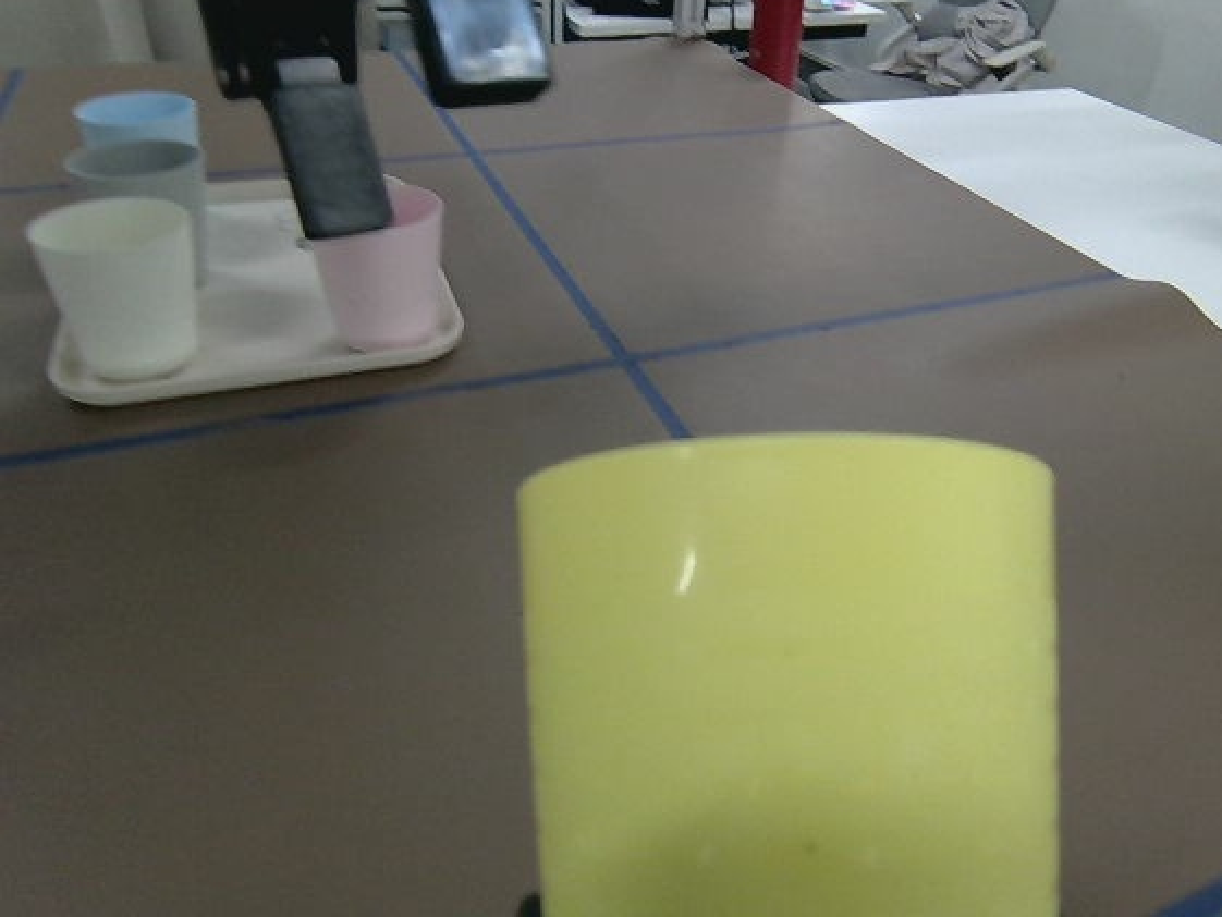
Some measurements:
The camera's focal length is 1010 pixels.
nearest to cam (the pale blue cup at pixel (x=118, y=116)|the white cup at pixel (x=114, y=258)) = The white cup
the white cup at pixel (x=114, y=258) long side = 10.1 centimetres
